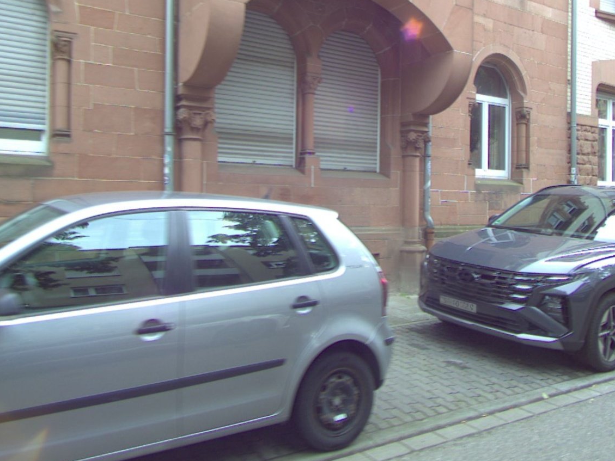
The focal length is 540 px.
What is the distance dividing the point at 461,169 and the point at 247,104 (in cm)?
401

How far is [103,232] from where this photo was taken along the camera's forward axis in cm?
368

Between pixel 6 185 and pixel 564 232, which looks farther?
pixel 564 232

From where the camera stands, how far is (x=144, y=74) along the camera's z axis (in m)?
5.95

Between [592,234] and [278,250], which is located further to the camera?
[592,234]

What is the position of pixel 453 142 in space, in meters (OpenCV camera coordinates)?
(2.40, -1.40, 9.05)

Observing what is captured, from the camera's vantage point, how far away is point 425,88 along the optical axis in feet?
25.4

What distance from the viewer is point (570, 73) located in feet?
35.4

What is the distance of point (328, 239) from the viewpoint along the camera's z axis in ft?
11.0

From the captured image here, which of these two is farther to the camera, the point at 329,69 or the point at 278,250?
the point at 329,69

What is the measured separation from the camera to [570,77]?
10.9 metres

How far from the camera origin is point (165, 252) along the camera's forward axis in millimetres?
2671

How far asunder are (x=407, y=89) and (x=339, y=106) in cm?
105

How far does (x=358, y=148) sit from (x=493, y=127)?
366 cm

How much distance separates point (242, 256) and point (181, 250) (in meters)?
1.19

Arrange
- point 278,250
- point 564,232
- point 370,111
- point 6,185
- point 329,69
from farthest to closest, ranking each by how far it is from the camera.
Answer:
point 370,111
point 329,69
point 564,232
point 6,185
point 278,250

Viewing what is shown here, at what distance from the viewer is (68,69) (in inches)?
215

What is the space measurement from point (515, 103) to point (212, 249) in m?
7.86

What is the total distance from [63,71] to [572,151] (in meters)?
9.64

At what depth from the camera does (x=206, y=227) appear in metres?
4.23

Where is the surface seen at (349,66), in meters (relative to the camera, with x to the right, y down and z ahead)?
(0.63, -2.38, 8.07)

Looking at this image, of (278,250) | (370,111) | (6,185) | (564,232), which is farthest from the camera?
(370,111)

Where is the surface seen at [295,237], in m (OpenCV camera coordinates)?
(-0.08, 0.04, 3.30)
